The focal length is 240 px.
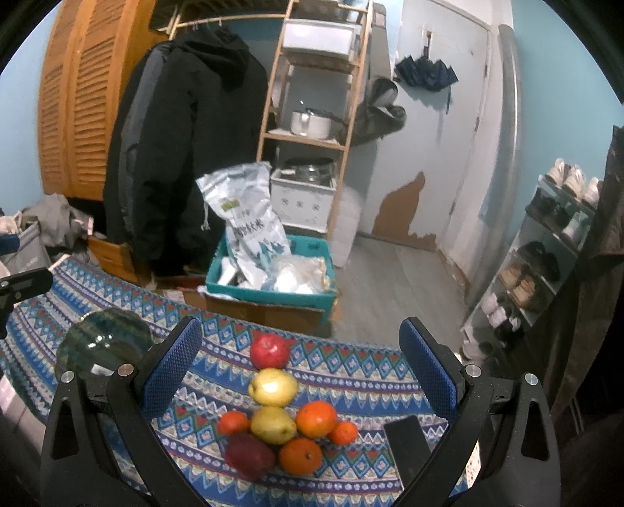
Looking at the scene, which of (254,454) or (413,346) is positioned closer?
(413,346)

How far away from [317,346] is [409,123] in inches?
58.69

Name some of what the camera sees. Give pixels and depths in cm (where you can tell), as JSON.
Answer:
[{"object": "teal crate", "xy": [273, 288], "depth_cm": 64.1}, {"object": "red apple", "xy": [270, 350], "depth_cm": 37.8}, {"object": "dark red fruit", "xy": [249, 454], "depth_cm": 21.7}, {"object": "black phone", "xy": [408, 441], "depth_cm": 29.2}, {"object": "wooden shelf", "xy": [312, 97], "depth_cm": 89.7}, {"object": "shoe rack", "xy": [546, 253]}]

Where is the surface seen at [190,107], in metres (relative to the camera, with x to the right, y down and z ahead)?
(-0.320, -0.417, 0.544)

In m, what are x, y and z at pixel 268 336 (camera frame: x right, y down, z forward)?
(-0.057, 0.146, 0.396)

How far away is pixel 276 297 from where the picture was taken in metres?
0.611

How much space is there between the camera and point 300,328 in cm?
69.0

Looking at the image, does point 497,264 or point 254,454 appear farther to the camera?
point 497,264

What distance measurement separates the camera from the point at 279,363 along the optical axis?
1.241 ft

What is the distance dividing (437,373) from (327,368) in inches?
15.52

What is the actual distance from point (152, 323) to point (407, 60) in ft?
5.553

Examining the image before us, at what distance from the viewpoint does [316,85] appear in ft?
2.838

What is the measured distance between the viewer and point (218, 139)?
630mm

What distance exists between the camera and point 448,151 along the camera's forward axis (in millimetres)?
1347

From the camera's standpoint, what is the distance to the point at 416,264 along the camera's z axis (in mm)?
1553

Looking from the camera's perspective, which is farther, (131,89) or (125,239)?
(125,239)

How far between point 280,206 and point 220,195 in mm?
269

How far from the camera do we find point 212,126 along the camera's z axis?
1.960 feet
